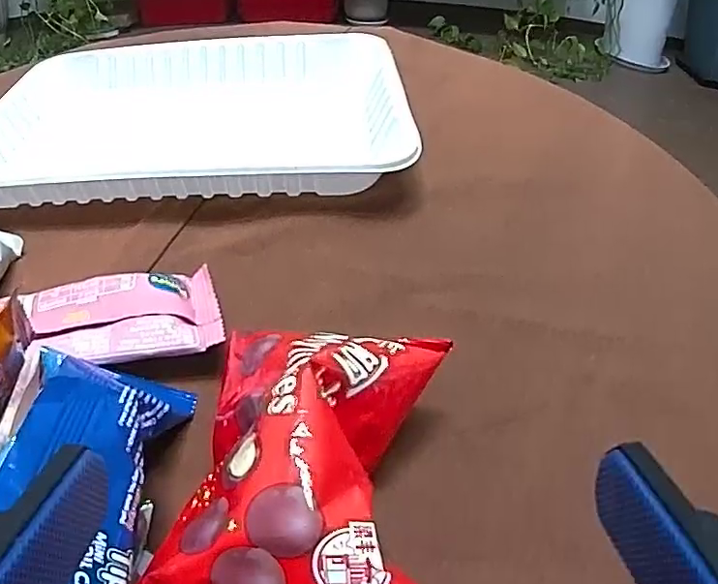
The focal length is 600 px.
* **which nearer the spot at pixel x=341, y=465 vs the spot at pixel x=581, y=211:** The spot at pixel x=341, y=465
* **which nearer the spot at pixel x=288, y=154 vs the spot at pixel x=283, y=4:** The spot at pixel x=288, y=154
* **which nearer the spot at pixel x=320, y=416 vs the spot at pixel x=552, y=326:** The spot at pixel x=320, y=416
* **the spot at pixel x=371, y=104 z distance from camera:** 15 inches
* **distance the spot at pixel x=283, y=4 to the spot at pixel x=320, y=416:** 84 inches
